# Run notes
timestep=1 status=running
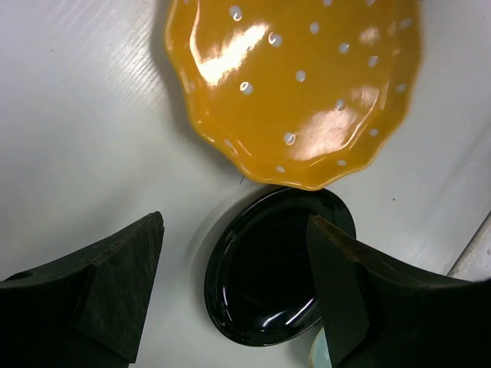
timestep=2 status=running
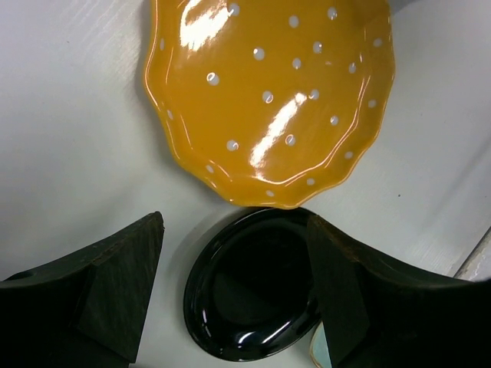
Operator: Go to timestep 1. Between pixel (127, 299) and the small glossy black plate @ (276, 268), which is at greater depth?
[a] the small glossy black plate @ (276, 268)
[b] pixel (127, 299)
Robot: [a] the small glossy black plate @ (276, 268)
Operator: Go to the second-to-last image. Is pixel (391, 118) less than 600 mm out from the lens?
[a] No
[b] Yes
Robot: [b] Yes
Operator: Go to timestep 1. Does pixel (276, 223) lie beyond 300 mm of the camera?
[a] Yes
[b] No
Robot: [b] No
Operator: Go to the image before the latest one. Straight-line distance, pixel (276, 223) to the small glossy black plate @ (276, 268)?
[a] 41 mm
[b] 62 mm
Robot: [a] 41 mm
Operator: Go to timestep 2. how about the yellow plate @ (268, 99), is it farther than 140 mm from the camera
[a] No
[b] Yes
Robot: [b] Yes
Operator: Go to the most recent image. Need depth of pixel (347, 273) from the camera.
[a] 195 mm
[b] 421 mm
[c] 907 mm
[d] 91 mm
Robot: [d] 91 mm
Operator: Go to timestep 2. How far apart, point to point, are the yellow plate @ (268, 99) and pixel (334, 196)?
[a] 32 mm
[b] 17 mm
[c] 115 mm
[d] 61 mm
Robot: [c] 115 mm
